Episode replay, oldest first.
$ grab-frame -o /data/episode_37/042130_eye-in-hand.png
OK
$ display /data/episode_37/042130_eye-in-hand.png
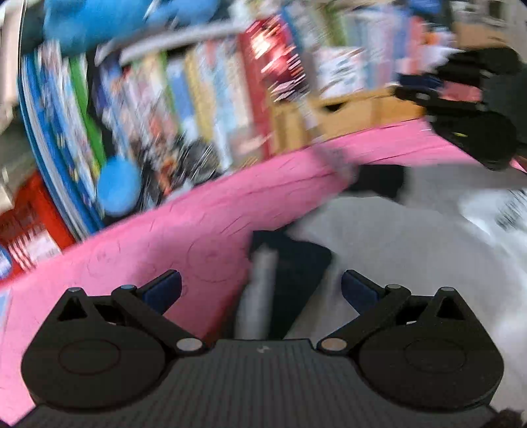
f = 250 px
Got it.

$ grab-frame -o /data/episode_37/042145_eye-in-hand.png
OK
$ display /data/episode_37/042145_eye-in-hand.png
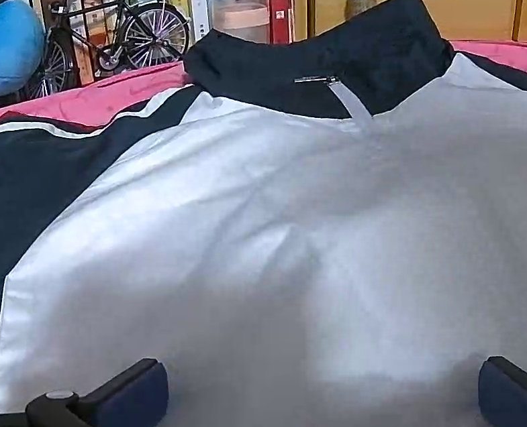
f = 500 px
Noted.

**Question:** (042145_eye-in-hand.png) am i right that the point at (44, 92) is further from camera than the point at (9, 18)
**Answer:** Yes

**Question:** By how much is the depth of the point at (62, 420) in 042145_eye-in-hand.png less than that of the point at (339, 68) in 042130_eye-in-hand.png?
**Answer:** 29.8 centimetres

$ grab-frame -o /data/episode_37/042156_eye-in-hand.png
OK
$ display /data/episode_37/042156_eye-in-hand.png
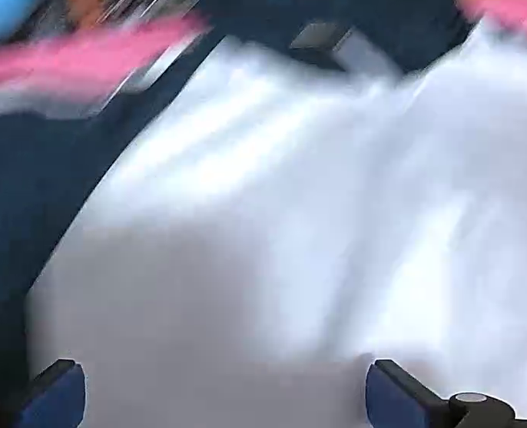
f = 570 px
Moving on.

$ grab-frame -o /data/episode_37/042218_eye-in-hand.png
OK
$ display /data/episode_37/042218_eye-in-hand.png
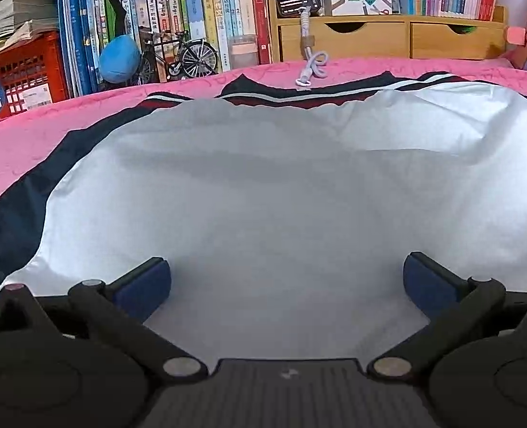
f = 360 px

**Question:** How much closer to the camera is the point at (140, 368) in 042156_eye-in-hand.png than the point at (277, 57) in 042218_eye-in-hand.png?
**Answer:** 38.1 centimetres

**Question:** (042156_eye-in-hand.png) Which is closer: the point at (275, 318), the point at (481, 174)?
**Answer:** The point at (275, 318)

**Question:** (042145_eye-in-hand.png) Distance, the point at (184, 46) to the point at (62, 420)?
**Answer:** 41.0 centimetres

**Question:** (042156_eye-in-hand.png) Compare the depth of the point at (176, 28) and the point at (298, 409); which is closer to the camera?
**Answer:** The point at (298, 409)

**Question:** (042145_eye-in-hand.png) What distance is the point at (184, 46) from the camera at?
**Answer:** 44.6 centimetres

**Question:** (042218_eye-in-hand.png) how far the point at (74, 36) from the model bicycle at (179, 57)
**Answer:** 19.1 centimetres

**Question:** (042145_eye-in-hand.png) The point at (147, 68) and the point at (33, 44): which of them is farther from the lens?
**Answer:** The point at (147, 68)

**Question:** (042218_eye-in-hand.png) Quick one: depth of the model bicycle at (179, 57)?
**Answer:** 56.2 centimetres

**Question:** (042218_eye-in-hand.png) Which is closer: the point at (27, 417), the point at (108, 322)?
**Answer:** The point at (27, 417)

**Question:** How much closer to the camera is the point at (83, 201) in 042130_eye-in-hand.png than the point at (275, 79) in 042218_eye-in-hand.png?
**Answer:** 20.2 centimetres

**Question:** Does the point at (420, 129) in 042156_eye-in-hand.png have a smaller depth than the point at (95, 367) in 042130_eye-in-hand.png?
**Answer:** No

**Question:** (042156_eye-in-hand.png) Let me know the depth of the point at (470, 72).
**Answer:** 33.1 centimetres

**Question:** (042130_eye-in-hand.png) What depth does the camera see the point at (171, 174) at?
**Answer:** 37.1 centimetres

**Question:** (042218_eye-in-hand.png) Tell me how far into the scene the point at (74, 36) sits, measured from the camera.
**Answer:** 48.7 centimetres

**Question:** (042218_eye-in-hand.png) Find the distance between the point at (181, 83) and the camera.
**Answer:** 51.4 centimetres

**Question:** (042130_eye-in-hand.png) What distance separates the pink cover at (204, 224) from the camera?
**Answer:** 28.1 centimetres

